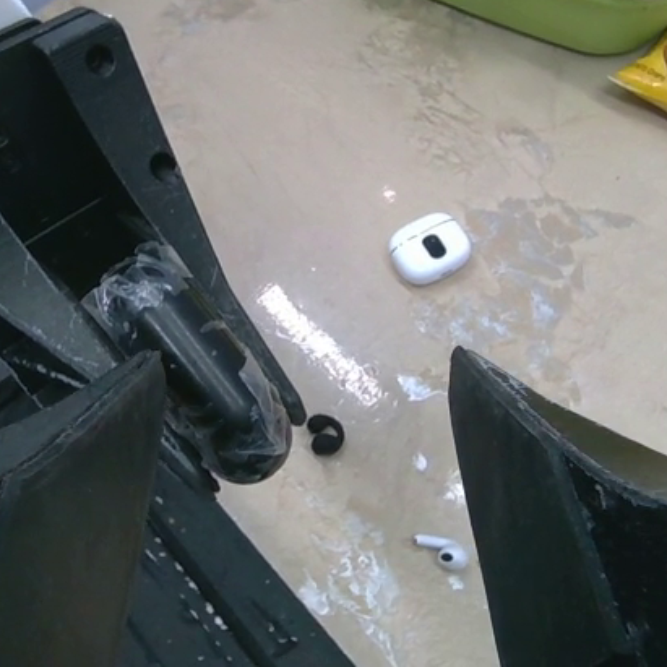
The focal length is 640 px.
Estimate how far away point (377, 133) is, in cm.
51.3
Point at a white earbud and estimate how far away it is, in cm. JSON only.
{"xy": [453, 557], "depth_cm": 35.4}
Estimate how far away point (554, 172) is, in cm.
47.3
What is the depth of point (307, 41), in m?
0.572
